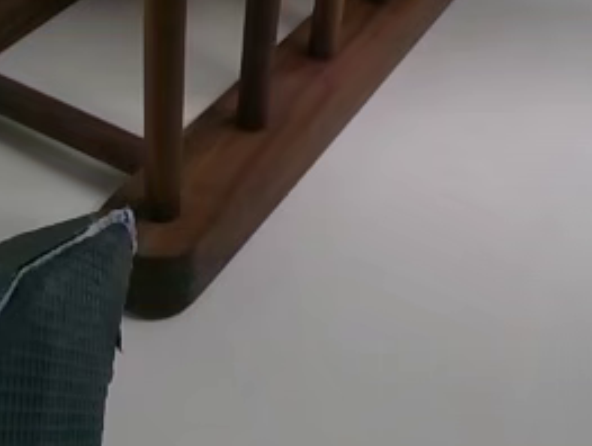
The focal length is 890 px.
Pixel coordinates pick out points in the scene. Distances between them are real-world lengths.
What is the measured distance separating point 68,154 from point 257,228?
52 millimetres

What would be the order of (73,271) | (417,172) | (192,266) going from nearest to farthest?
1. (73,271)
2. (192,266)
3. (417,172)

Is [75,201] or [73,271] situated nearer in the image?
[73,271]

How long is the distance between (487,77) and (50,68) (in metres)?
0.130

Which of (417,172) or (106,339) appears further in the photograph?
(417,172)

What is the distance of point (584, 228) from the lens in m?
0.231

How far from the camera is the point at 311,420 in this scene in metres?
0.181

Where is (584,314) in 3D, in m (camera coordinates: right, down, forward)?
(0.068, 0.022, 0.210)

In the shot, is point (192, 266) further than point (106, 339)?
Yes

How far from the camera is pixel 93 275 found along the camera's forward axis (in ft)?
0.298

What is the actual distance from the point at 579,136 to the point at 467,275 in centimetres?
7.4

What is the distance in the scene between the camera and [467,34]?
0.955 feet

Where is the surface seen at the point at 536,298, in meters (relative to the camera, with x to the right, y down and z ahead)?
(0.058, 0.018, 0.212)

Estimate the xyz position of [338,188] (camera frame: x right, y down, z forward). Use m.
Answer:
(0.011, -0.009, 0.232)

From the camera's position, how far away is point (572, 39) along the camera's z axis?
299 millimetres

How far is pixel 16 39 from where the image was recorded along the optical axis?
0.840 ft

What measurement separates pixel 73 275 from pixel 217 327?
0.110 metres

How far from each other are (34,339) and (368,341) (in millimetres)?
126

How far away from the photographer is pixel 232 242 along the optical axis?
204mm

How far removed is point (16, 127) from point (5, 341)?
0.171m

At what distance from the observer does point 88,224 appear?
0.304 ft

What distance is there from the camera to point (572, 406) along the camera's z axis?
7.49 inches

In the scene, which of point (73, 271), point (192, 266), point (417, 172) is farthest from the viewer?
point (417, 172)
